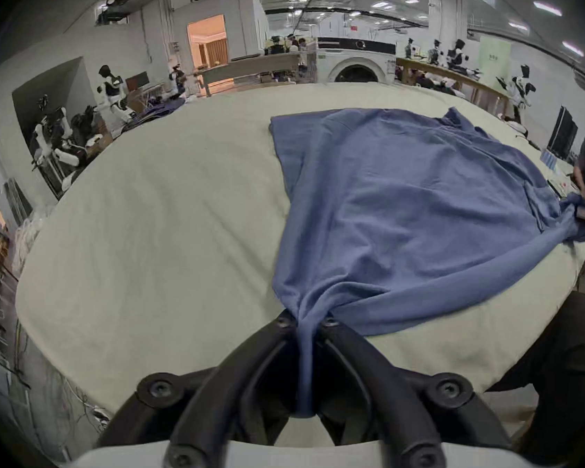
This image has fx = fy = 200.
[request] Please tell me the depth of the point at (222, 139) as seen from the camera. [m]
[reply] 0.342 metres
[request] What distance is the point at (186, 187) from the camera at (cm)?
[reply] 25.1 centimetres
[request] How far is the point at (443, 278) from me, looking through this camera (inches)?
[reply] 5.8 inches
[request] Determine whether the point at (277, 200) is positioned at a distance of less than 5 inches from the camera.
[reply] No
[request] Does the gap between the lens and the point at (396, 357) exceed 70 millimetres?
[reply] Yes
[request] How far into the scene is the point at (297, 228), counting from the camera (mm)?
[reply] 175 millimetres
